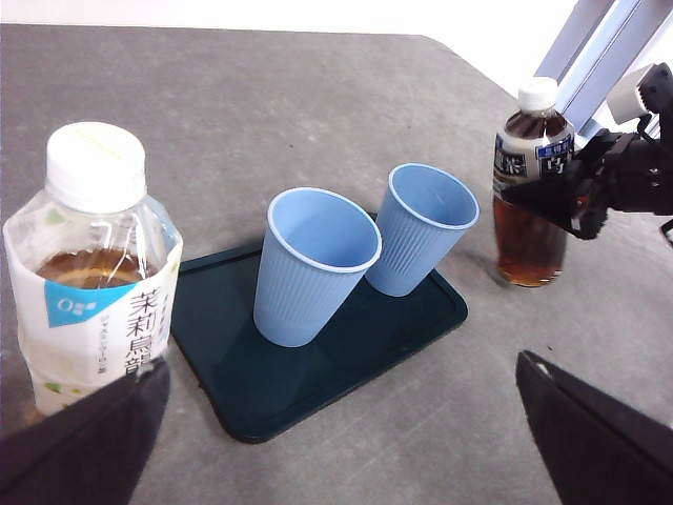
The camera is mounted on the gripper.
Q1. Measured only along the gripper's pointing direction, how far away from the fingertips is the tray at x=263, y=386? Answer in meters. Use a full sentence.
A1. The approach-axis offset between the TCP and the tray at x=263, y=386 is 0.191 m.

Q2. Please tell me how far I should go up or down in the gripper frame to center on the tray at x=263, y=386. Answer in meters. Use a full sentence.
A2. In the end effector's frame, the vertical correction needed to align with the tray at x=263, y=386 is 0.145 m down.

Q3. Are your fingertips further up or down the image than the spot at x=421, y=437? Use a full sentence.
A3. In the image, the fingertips appear further up.

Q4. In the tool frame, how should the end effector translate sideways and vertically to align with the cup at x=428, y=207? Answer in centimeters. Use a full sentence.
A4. To line the gripper up with the cup at x=428, y=207 in its own frame, it should move 7.8 cm right and 4.7 cm down.

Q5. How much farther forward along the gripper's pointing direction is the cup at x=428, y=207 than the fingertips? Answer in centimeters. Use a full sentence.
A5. Only counting the approach direction, the cup at x=428, y=207 is forward of the fingertip plane by 33.4 cm.

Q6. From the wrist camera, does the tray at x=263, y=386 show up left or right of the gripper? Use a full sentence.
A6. Compared with the jaws, the tray at x=263, y=386 is off to the left.

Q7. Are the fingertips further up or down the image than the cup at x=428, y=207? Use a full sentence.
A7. In the image, the fingertips appear further down.

